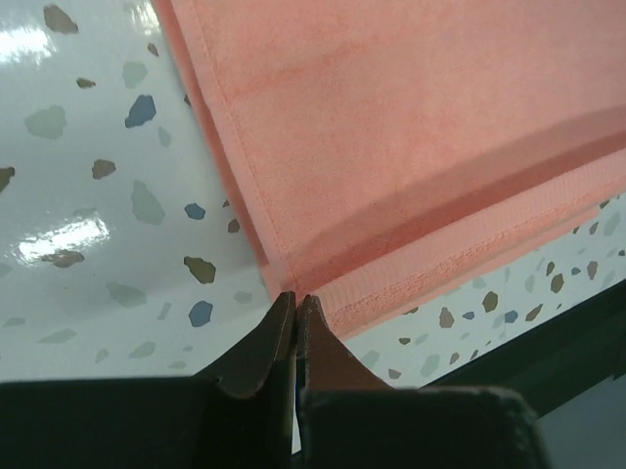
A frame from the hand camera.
How far is point x=37, y=80 to point x=152, y=432?
a: 16.5 cm
b: 31.6 cm
c: 8.6 cm
a: 16.5 cm
camera to point x=272, y=431 longer than camera to point x=332, y=154?
a: No
b: Yes
a: No
Which is at less depth: point x=152, y=432 or point x=287, y=47?
a: point x=287, y=47
b: point x=152, y=432
b: point x=152, y=432
How far is point x=287, y=171 from where the picture was taken?
a: 65.1 cm
b: 17.2 cm
c: 8.9 cm
d: 33.5 cm
b: 17.2 cm
Find the distance between point x=111, y=92 and the camera.
a: 61.2 cm
b: 7.7 cm
c: 15.3 cm
d: 30.6 cm
c: 15.3 cm
